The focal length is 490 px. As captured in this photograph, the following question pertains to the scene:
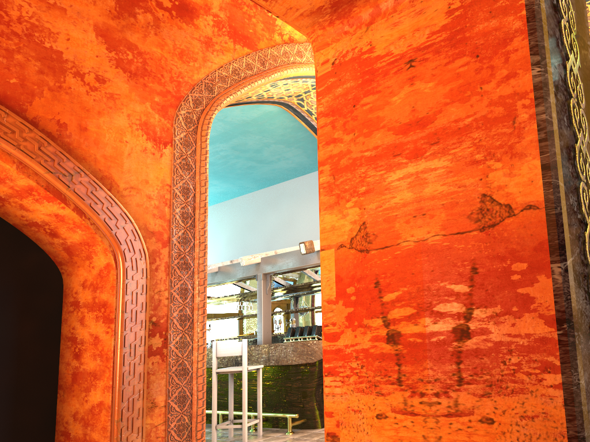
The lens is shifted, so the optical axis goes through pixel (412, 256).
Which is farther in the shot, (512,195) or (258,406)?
(258,406)

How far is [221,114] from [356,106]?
5.38 meters

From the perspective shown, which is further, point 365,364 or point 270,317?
point 270,317

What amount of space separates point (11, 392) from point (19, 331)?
434 mm

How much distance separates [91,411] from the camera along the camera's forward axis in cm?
347

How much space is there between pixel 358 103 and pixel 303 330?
541cm

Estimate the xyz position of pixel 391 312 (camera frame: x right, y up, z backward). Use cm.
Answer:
(-8, -23, -200)

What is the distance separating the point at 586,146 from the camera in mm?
2097

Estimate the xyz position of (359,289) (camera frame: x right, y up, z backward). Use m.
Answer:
(-0.23, -0.14, -2.11)

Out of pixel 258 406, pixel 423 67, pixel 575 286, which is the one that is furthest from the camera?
pixel 258 406

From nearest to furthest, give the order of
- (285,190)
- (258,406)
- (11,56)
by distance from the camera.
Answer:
(11,56) → (258,406) → (285,190)

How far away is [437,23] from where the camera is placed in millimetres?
2016

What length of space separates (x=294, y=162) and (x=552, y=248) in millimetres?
7832

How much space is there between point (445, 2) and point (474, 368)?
1.46m

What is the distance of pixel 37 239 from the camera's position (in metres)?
3.75

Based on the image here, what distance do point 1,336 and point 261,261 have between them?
14.0 feet

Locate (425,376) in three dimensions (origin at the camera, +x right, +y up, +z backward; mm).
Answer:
(55, -460, -1882)

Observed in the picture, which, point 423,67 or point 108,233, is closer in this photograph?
point 423,67

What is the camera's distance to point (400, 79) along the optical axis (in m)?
2.10

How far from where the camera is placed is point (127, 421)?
11.1ft

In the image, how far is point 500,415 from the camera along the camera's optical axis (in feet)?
5.57

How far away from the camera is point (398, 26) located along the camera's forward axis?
2126mm

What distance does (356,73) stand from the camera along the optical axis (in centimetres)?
224
